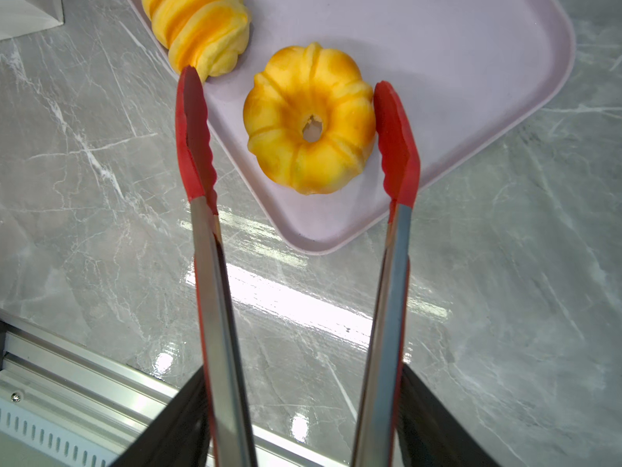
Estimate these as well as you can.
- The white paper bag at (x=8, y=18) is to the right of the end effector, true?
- no
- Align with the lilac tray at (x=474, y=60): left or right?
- right
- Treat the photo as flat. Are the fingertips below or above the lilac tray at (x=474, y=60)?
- below
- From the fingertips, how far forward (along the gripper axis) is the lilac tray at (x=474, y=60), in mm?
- approx. 143 millimeters
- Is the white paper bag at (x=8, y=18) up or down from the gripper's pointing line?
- up
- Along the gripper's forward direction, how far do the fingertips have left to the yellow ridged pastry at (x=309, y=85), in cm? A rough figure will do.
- approx. 11 centimeters
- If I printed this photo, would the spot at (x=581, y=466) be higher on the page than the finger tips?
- no
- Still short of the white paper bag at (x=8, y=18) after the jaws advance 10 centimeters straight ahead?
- yes
